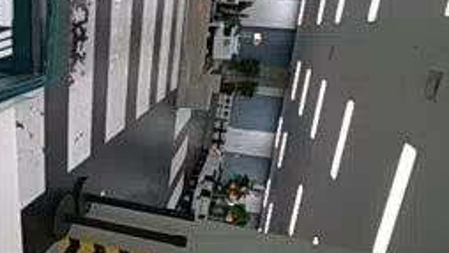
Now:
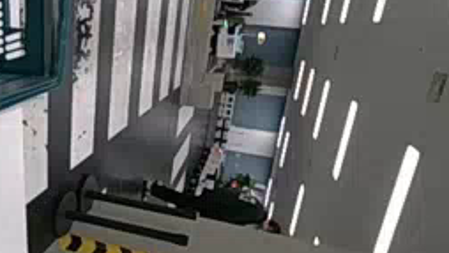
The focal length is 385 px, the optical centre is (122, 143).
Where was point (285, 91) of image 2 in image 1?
[282, 91]
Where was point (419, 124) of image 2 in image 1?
[417, 123]
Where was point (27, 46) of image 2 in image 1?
[15, 45]
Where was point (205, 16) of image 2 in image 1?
[201, 17]
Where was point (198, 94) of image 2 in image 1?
[196, 95]
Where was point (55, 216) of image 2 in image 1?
[53, 219]
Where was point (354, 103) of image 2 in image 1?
[351, 102]
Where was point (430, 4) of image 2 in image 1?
[424, 3]
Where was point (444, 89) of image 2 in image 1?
[440, 87]
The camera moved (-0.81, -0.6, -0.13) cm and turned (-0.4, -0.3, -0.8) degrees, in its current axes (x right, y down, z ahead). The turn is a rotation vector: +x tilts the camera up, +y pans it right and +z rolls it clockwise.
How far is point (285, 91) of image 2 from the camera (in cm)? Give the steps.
In image 1: (282, 91)
Lens distortion: small
With the camera's turn undone = (282, 91) rotated by (0.4, 0.3, 0.8) degrees = (285, 90)
Parallax in y = 90 − 91 = -1 px, too small to triangulate
Estimated depth ≈ 1343.4 cm
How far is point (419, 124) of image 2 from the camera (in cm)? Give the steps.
In image 1: (417, 123)
Lens distortion: too large to triangulate
Estimated depth ≈ 354.7 cm
